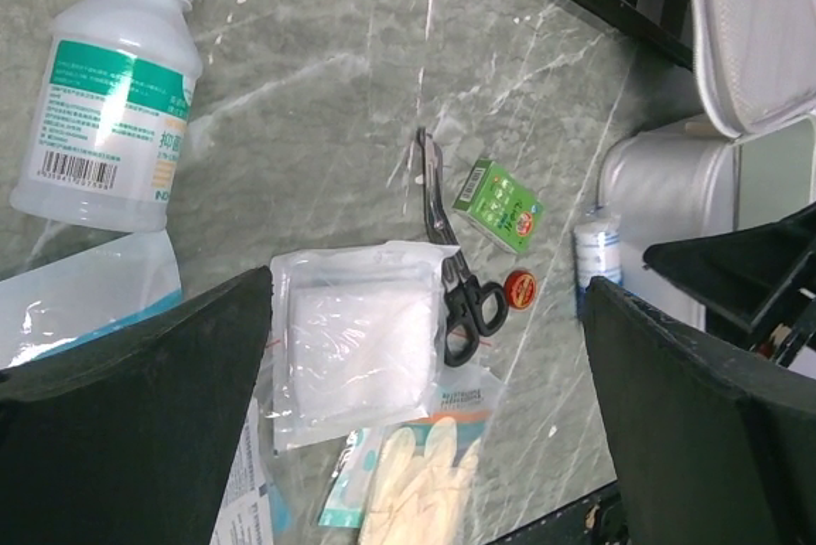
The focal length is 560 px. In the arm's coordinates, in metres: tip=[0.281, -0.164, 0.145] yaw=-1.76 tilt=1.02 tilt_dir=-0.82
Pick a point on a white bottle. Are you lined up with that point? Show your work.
White bottle: pixel (125, 64)
Where the gripper would land if lowered straight down: (232, 228)
Gap right in the picture: about -0.050 m
Gap up in the picture: about 0.062 m
Picture right, in the arm's axes = (cos(yaw), sin(yaw)) = (cos(-1.76), sin(-1.76)) = (-0.188, -0.982)
Picture up, in the arm's axes = (-sin(yaw), cos(yaw)) = (0.982, -0.188)
Move = gap right * picture right + gap up * picture up = -0.050 * (-0.188, -0.982) + 0.062 * (0.982, -0.188) = (0.070, 0.037) m
New position = tip + move = (0.281, -0.164) + (0.070, 0.037) = (0.351, -0.127) m
Length of the move = sqrt(0.070^2 + 0.037^2) = 0.079 m
Lined up (within 0.02 m)? 0.079 >= 0.02, so no
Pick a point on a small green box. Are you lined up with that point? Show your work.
Small green box: pixel (492, 200)
Where the gripper would land if lowered straight down: (232, 228)
Gap right in the picture: about 0.147 m
Gap up in the picture: about 0.007 m
Picture right, in the arm's axes = (cos(yaw), sin(yaw)) = (cos(-1.76), sin(-1.76)) = (-0.188, -0.982)
Picture up, in the arm's axes = (-sin(yaw), cos(yaw)) = (0.982, -0.188)
Move = gap right * picture right + gap up * picture up = 0.147 * (-0.188, -0.982) + 0.007 * (0.982, -0.188) = (-0.021, -0.146) m
New position = tip + move = (0.281, -0.164) + (-0.021, -0.146) = (0.260, -0.310) m
Length of the move = sqrt((-0.021)^2 + (-0.146)^2) = 0.148 m
Lined up (within 0.02 m)? 0.148 >= 0.02, so no
